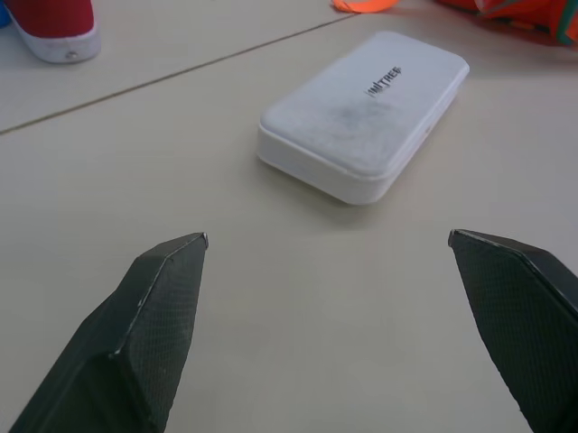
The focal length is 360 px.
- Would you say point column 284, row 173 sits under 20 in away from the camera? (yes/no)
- yes
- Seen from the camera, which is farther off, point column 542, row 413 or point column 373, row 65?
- point column 373, row 65
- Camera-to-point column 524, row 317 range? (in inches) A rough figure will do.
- 3 in
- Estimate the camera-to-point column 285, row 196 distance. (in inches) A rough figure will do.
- 8 in
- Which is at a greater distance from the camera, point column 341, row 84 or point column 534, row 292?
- point column 341, row 84
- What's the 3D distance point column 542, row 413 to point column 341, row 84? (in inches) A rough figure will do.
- 7 in
